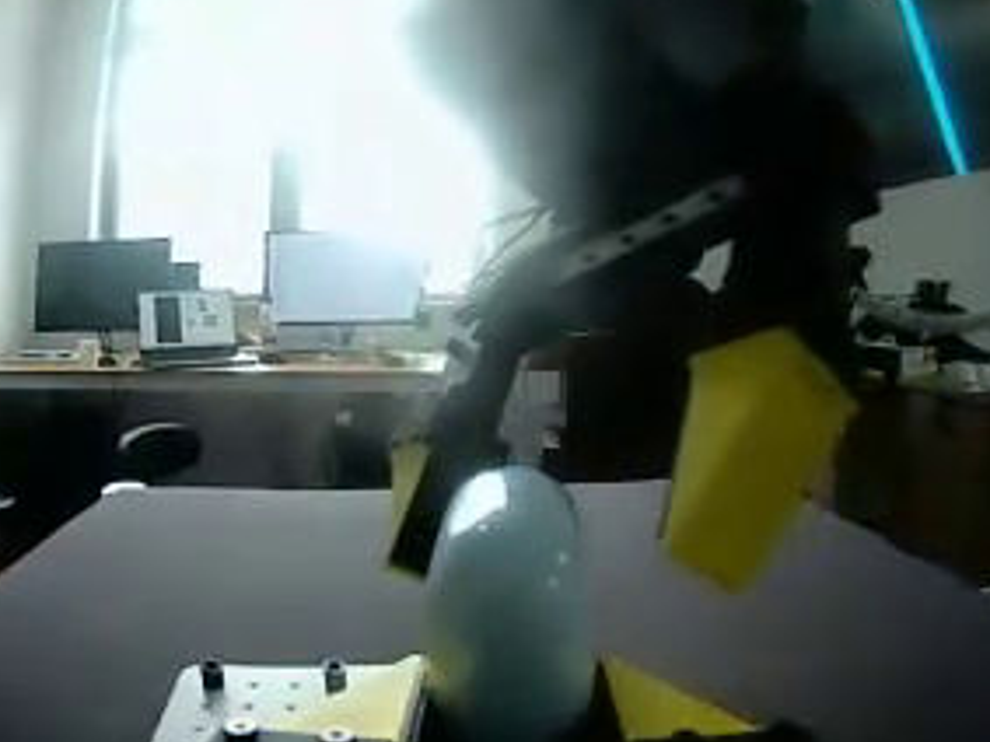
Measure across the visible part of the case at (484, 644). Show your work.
True span ≈ 2.4 cm
Edge pixels: (424, 651), (584, 633)
Span in the image = √((584 − 424)² + (651 − 633)²) = 161 px
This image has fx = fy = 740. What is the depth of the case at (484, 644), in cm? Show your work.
Distance from the camera = focal length × true span / span in the image = 740 × 2.4 / 161 = 11.0 cm
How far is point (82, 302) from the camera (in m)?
2.40
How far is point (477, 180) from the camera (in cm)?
279.7
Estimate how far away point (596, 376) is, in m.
1.68
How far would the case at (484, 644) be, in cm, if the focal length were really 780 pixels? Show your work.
Distance from the camera = focal length × true span / span in the image = 780 × 2.4 / 161 = 11.6 cm
